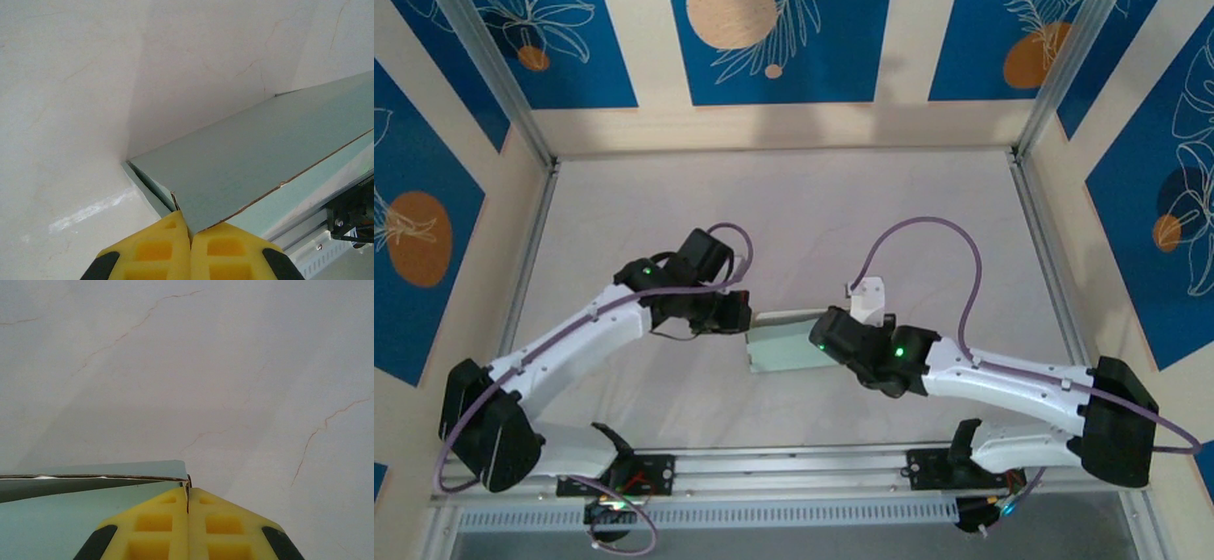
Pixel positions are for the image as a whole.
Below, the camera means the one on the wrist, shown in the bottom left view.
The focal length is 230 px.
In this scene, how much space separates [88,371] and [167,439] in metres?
0.129

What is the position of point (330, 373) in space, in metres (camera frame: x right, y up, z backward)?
(0.177, 0.057, -0.277)

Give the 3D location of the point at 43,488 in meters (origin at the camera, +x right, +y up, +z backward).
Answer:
(-0.138, -0.066, -0.220)

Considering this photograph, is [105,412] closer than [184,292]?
Yes

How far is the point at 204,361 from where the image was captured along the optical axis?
28.0 centimetres

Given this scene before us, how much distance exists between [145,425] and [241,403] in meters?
0.109

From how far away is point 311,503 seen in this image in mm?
216

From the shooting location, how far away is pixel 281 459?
233 millimetres

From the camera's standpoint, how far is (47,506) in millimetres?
215

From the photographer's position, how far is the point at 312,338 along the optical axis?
29.8cm

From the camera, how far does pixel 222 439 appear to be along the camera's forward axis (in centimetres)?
24.0

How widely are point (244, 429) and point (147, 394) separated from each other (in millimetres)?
114

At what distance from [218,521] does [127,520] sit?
1.09 inches

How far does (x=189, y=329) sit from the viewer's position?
0.299m

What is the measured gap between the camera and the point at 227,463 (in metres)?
0.230

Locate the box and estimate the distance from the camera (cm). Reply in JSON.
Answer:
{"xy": [65, 510], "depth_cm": 21.4}

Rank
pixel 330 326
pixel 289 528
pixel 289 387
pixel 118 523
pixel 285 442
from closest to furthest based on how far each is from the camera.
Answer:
pixel 118 523 → pixel 289 528 → pixel 285 442 → pixel 289 387 → pixel 330 326

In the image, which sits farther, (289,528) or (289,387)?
(289,387)
